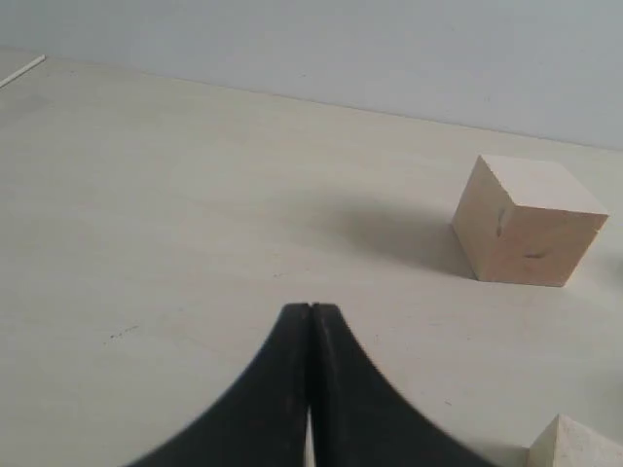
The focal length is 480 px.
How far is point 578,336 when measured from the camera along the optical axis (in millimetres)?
369

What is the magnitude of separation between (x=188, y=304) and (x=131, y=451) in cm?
10.5

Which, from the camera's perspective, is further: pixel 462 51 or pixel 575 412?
pixel 462 51

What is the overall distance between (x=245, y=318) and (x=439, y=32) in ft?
1.43

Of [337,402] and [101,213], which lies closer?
[337,402]

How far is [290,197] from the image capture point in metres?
0.47

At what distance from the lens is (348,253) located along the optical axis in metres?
0.41

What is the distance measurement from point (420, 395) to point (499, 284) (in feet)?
0.48

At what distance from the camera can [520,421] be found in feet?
0.99

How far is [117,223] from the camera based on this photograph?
39.9 centimetres

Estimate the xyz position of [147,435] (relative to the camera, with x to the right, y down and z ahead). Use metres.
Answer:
(-0.088, 0.121, 0.262)

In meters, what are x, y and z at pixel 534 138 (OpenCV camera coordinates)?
(0.311, -0.101, 0.666)

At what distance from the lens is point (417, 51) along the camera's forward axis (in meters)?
0.60

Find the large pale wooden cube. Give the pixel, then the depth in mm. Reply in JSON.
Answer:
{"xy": [526, 222], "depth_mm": 372}

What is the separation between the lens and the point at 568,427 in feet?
0.85

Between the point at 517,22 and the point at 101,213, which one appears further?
the point at 517,22

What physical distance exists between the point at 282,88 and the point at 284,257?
0.33 meters

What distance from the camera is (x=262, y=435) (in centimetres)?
6.5
